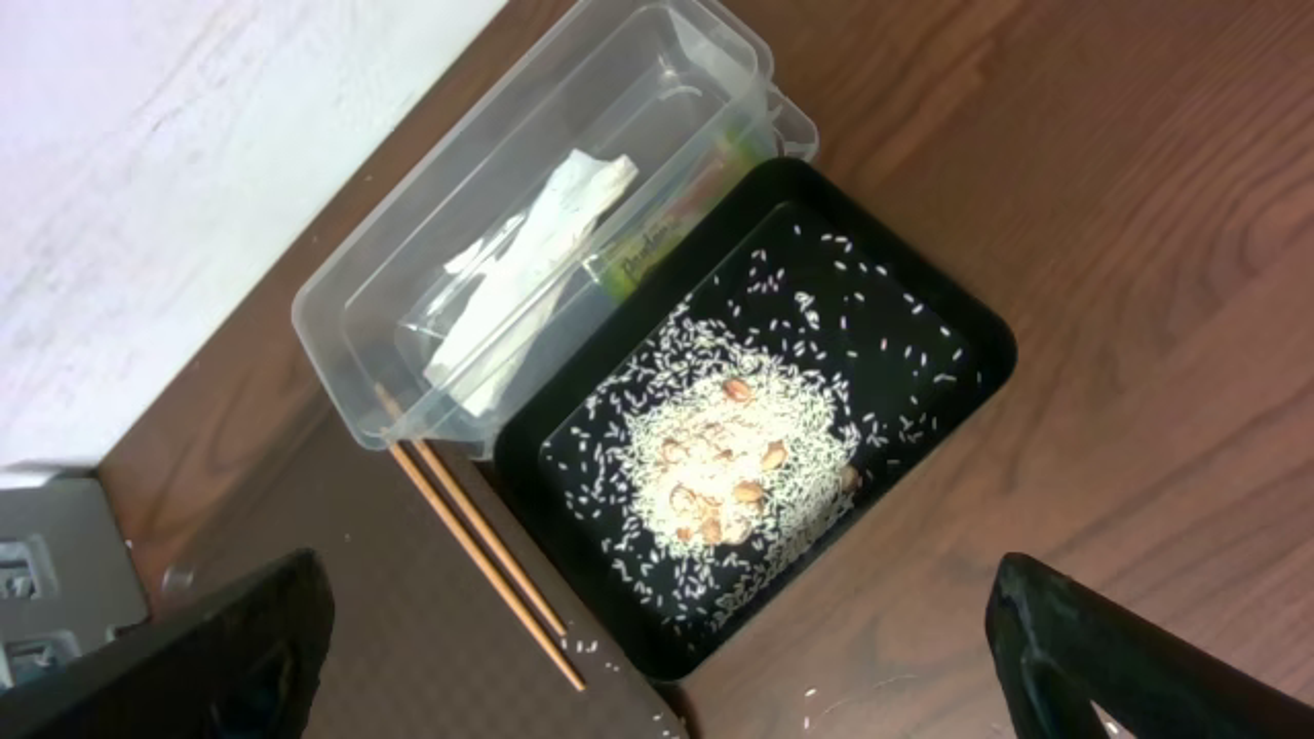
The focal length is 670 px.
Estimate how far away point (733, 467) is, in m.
0.41
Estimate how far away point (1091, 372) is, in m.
0.35
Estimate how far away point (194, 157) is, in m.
0.48
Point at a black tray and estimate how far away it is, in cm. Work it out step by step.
Pixel: (924, 335)
Edge pixels: (571, 583), (907, 247)
Apparent size = sqrt((907 - 571)^2 + (583 - 247)^2) = 475 px
Actual size ≈ 28.7 cm
Depth = focal length * actual size / apparent size = 670 * 28.7 / 475 = 40.5 cm
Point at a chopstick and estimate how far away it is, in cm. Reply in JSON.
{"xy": [530, 625], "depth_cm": 43.1}
